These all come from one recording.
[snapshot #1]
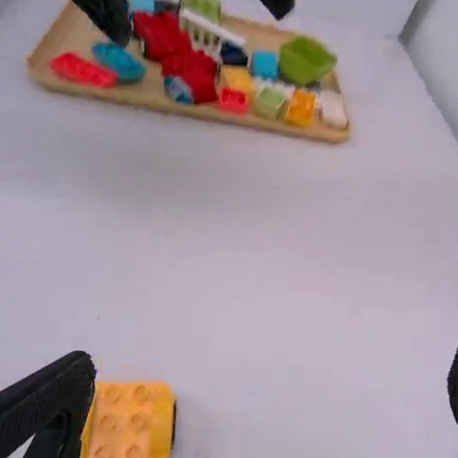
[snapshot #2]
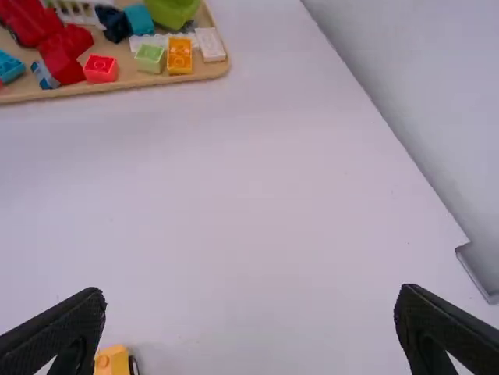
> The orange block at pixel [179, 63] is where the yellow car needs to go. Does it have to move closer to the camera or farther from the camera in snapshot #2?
farther
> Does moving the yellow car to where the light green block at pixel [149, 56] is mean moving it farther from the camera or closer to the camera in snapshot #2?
farther
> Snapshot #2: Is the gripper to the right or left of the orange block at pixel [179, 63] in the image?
right
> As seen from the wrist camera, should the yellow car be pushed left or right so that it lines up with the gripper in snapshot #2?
right
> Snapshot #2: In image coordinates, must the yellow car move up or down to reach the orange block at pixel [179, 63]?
up
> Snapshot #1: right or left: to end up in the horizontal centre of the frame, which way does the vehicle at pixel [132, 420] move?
right
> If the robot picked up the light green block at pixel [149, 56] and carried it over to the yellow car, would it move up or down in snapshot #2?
down
